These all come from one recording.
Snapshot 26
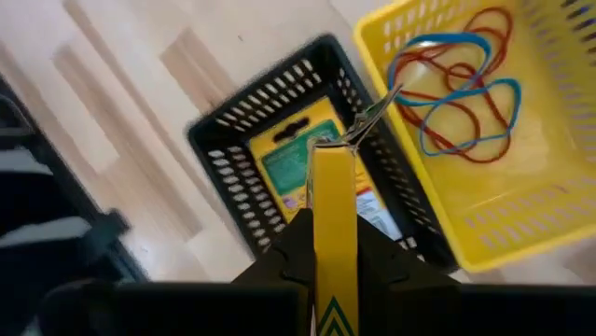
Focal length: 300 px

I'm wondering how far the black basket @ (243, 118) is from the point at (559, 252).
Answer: 0.239 meters
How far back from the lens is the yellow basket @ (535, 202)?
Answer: 0.188 meters
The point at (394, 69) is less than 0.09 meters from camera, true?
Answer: no
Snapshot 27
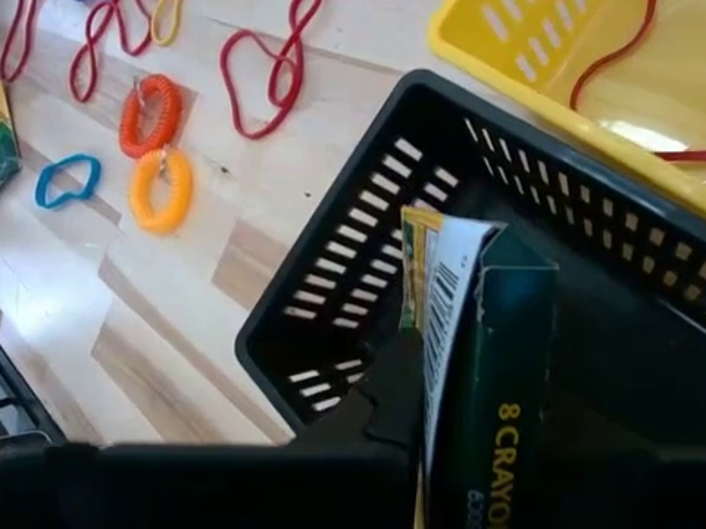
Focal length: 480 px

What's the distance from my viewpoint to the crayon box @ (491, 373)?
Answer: 0.051 meters
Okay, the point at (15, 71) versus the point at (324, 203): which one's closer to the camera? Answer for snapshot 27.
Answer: the point at (324, 203)
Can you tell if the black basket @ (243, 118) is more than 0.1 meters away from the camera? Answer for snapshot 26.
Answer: yes
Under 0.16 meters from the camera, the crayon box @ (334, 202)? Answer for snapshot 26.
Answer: yes
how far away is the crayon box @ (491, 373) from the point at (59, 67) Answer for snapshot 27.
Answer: 0.455 meters
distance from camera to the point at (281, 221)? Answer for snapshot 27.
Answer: 0.239 meters
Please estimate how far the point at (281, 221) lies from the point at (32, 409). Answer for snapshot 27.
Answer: 0.242 meters
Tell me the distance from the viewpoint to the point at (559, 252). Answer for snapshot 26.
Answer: 0.210 meters
